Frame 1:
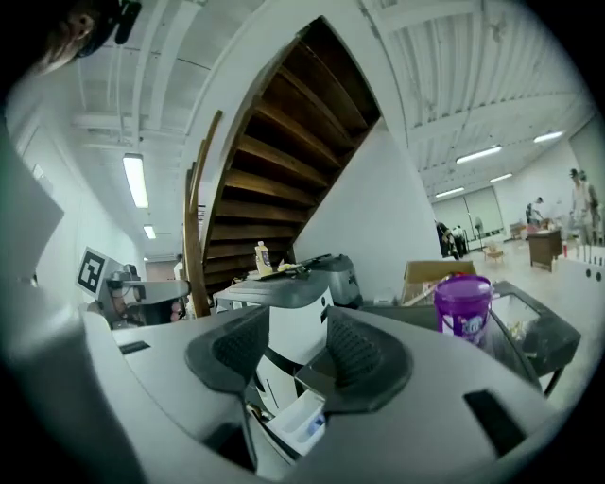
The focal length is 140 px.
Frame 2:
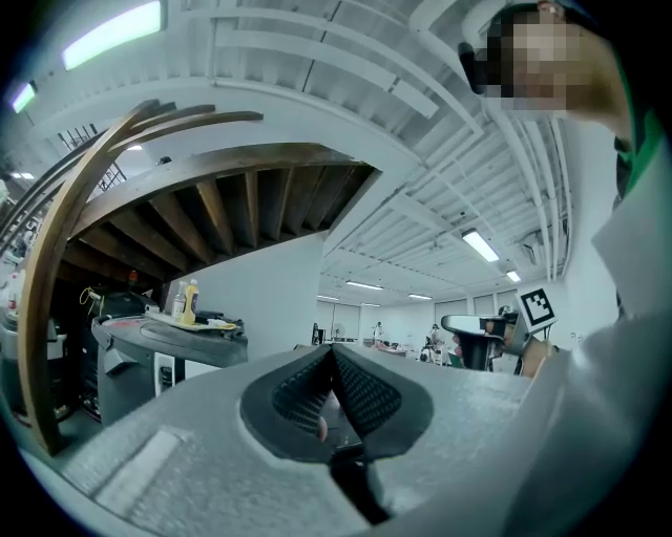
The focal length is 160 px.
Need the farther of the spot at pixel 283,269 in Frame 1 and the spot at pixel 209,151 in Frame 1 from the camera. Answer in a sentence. From the camera's viewpoint, the farther of the spot at pixel 283,269 in Frame 1 and the spot at pixel 209,151 in Frame 1 is the spot at pixel 209,151 in Frame 1.
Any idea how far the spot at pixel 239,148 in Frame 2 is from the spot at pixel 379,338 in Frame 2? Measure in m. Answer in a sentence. From the spot at pixel 239,148 in Frame 2 to the spot at pixel 379,338 in Frame 2 it is 6.24 meters.
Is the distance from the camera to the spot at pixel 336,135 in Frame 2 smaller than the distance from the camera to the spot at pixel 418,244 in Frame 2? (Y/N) Y.
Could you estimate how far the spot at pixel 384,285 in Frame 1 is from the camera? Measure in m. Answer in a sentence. Looking through the camera, the spot at pixel 384,285 in Frame 1 is about 1.42 meters away.
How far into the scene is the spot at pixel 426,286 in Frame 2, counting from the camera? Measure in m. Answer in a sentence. The spot at pixel 426,286 in Frame 2 has a depth from the camera of 4.60 meters.
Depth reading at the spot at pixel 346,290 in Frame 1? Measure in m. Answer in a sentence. The picture puts the spot at pixel 346,290 in Frame 1 at a depth of 1.20 meters.
